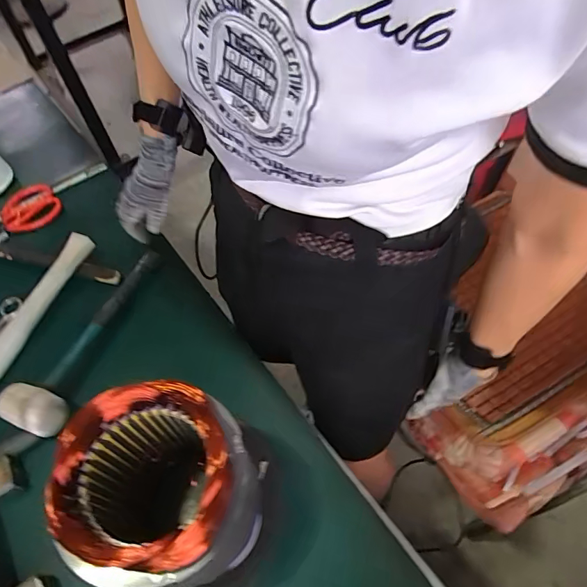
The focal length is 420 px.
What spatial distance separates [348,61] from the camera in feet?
0.676

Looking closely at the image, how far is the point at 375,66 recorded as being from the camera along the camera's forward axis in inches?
8.04

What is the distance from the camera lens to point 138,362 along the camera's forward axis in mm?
538

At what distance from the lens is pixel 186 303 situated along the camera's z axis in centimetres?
58.8

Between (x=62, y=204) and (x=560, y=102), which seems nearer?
(x=560, y=102)

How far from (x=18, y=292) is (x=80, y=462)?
0.399 meters

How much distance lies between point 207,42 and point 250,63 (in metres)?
0.028

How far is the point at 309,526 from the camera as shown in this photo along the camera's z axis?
0.405 meters

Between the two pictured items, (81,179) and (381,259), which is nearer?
(381,259)

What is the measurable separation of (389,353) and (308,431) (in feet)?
0.412

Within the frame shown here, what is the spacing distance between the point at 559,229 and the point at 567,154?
0.280ft

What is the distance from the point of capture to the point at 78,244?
0.598m

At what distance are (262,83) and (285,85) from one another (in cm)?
2.0

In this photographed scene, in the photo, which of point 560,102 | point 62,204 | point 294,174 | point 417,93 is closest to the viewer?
point 417,93

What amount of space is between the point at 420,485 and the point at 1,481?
97.9 centimetres

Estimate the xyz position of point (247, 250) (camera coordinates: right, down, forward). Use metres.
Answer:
(-0.053, -0.046, 0.468)

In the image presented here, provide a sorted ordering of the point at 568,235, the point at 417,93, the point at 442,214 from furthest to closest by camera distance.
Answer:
the point at 442,214 → the point at 568,235 → the point at 417,93

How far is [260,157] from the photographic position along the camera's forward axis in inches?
11.54

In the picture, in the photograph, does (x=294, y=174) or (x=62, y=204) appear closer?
(x=294, y=174)

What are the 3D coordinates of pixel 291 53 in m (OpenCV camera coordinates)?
(-0.001, -0.118, 0.216)

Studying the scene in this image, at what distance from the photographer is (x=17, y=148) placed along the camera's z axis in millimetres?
1037

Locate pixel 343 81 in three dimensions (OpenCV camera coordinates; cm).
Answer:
(2.4, -10.3, 21.3)

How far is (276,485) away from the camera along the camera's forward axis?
0.417 m
